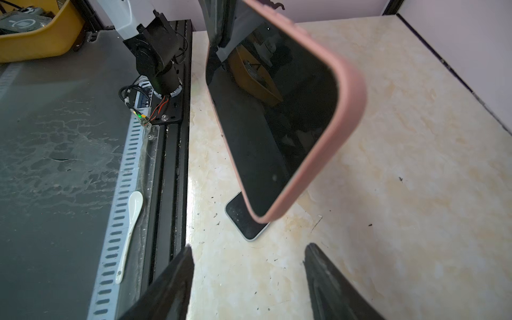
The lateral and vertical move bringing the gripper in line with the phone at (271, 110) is 0.9 cm right and 6.9 cm up.
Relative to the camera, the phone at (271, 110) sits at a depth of 7.6 cm.
